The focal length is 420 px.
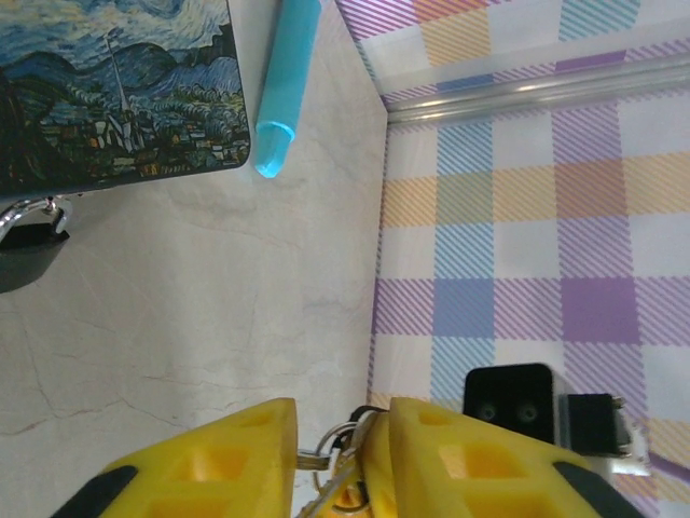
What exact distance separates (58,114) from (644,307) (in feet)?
2.120

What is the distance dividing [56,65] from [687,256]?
680 millimetres

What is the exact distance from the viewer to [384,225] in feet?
2.345

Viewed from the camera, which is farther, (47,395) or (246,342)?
(246,342)

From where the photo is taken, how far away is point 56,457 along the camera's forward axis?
0.623ft

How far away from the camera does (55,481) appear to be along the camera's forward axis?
189 mm

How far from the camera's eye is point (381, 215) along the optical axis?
0.721 meters

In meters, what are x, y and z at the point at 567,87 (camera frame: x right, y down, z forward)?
(0.349, -0.263, 0.639)

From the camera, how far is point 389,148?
2.464 feet

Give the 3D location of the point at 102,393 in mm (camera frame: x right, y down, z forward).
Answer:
(-119, 67, 212)

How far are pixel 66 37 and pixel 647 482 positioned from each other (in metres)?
0.653

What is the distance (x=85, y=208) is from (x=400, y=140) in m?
0.619

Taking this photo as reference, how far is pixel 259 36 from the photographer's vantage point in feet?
1.143

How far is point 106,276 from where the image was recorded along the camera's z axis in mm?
215

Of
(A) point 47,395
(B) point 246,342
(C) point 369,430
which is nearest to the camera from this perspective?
(C) point 369,430

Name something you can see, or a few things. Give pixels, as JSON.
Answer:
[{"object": "silvery key", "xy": [306, 462]}]

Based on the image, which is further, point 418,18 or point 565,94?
point 565,94

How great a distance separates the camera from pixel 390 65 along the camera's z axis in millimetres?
646
